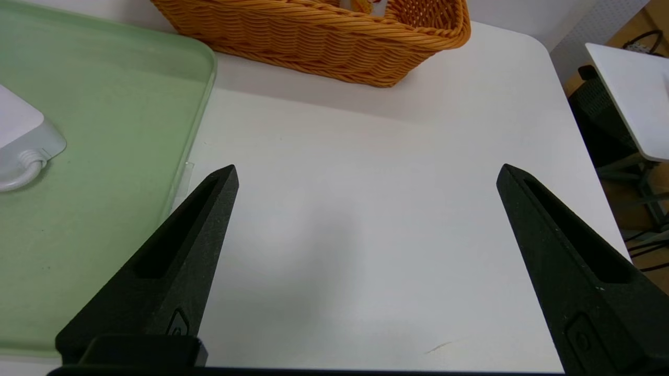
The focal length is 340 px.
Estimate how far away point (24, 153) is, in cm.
22.3
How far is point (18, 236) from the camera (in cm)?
21.2
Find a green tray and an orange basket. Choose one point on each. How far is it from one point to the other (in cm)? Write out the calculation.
Green tray: pixel (115, 77), depth ≈ 28.8 cm
Orange basket: pixel (305, 35), depth ≈ 28.8 cm
Difference in the image plane ≈ 16.7 cm
Depth difference = 28.8 - 28.8 = 0.0 cm
Straight-line distance = √(difference in the image plane² + depth difference²) = √(16.7² + 0.0²) = 16.7 cm
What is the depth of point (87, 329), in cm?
6.2
